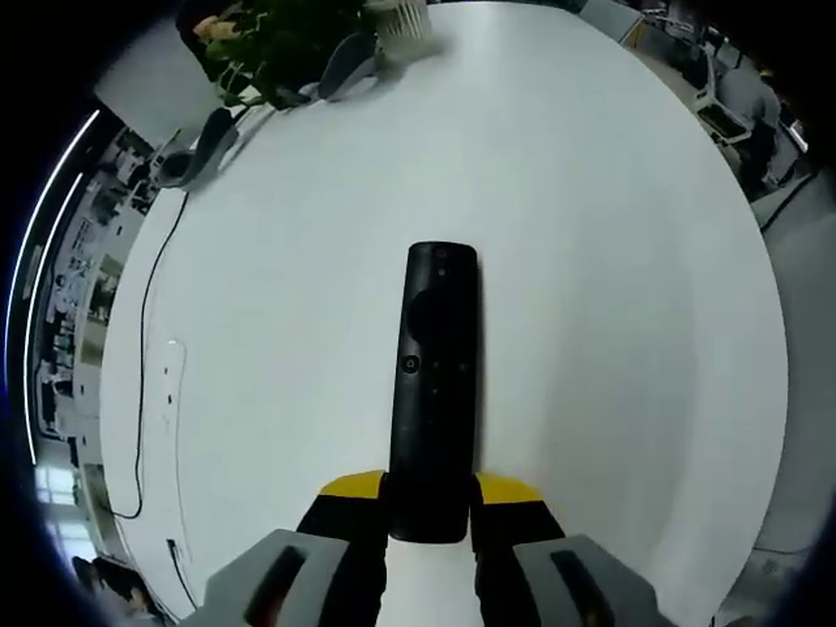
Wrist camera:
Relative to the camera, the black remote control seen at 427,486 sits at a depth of 102 millimetres.
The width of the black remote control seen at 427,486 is 35 millimetres.
